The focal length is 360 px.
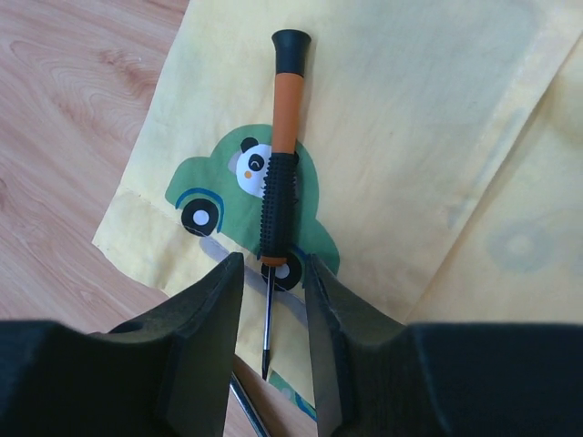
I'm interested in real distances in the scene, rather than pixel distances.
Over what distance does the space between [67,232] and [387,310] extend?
0.188 m

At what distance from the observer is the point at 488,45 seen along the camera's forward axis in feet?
0.374

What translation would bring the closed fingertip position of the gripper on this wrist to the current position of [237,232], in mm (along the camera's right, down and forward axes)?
(-17, -12, 9)

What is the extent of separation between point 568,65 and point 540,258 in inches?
2.37

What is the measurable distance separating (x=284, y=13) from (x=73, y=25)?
0.149m

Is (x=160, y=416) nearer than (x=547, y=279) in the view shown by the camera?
Yes

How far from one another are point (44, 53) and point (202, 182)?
157mm

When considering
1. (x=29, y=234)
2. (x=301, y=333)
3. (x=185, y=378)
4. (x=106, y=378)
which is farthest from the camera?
(x=29, y=234)

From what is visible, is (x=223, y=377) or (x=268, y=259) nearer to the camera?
(x=223, y=377)

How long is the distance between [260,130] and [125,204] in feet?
0.261

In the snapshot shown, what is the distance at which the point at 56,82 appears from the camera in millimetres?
217

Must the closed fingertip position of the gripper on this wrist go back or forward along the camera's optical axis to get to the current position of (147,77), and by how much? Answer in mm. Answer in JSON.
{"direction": "forward", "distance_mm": 41}

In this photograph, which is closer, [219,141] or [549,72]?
[549,72]

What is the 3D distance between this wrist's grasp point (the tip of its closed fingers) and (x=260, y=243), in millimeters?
11

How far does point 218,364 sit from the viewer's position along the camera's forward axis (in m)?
0.101

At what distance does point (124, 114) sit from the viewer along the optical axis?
19.6 centimetres

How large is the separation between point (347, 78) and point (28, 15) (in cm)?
22.6

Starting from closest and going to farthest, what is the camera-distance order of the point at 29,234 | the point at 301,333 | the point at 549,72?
1. the point at 549,72
2. the point at 301,333
3. the point at 29,234

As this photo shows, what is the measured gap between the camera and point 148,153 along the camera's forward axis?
0.570 feet

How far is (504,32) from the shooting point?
112 millimetres

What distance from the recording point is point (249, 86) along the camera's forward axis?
15.4 centimetres

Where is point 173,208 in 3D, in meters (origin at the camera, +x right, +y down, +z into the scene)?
(-0.054, -0.004, 0.166)

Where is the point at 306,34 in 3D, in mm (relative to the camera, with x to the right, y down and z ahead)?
(7, -72, 139)

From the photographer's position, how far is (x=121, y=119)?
196 mm

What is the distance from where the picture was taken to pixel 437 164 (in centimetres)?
12.4

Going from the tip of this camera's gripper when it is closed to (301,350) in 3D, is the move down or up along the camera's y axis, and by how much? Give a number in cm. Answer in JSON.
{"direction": "down", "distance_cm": 3.6}

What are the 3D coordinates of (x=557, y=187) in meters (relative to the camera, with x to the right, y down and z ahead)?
(0.086, -0.009, 0.112)
